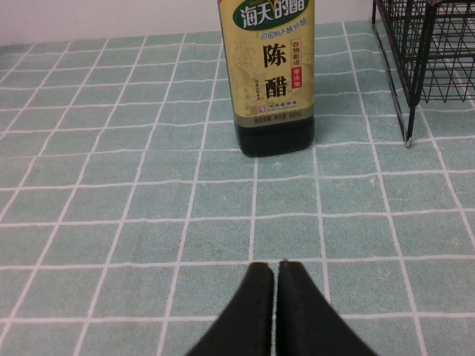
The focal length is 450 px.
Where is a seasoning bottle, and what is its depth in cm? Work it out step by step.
Pixel: (271, 84)
Opposite edges: (228, 78), (313, 78)
Size in pixels = 313 - 228 = 85 px
Real size ≈ 6.2 cm
Distance = focal length × real size / size in pixels = 450 × 6.2 / 85 = 32.8 cm
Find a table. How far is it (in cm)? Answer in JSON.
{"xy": [95, 198], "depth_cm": 34.5}
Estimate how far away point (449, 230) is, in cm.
30.1
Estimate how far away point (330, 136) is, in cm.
38.5
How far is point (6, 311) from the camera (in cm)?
27.3
